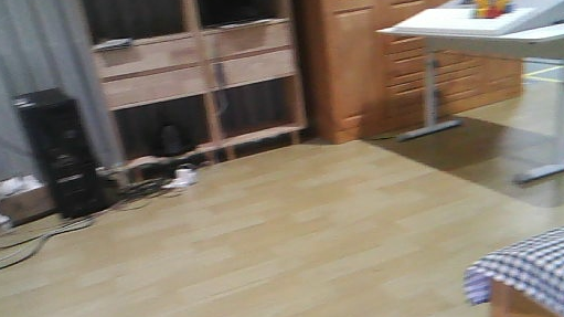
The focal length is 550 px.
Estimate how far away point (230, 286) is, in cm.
203.4
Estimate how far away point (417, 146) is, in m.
3.268
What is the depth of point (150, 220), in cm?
272.8
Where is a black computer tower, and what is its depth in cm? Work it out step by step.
Location: (49, 113)
Edges: (40, 90), (88, 213)
Span in the image = √((88 - 40)² + (213 - 90)²) = 132 px
Real span ≈ 68.9 cm
Depth = focal length · real span / span in the image = 550 · 68.9 / 132 = 287.1 cm
